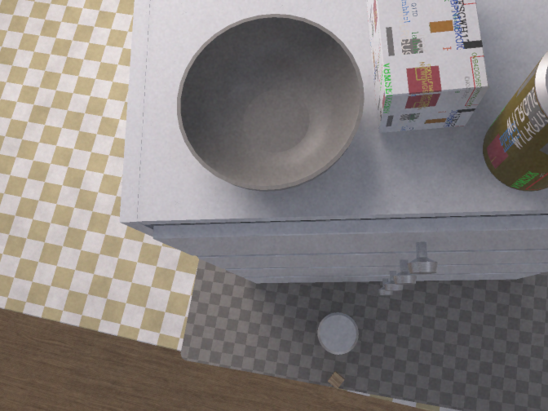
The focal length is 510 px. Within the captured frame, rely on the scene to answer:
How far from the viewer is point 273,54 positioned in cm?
42.6

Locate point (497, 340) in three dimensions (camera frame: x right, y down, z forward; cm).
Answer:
(39.6, 24.0, 89.3)

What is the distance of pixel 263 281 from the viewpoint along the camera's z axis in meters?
0.921

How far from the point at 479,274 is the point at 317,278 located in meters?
0.259

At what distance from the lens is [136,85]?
0.455 m

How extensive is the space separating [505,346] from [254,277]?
1.519 ft

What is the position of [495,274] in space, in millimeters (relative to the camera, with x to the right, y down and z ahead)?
(350, 109, 795)

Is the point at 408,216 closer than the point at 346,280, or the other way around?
the point at 408,216

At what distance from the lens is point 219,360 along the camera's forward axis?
0.950 metres

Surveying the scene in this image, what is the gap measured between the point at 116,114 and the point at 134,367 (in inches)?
42.29

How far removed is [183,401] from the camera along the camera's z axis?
1.776m

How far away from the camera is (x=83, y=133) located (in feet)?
3.583

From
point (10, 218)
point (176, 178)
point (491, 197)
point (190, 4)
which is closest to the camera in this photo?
point (491, 197)

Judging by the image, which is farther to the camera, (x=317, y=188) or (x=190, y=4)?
(x=190, y=4)

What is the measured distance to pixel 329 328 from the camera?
2.684ft

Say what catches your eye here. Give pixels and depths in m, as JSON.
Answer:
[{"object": "block", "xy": [336, 379], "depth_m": 0.895}, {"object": "bowl", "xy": [270, 102], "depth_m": 0.430}]

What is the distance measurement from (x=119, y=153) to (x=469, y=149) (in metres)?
0.823

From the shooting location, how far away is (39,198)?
1.072 m
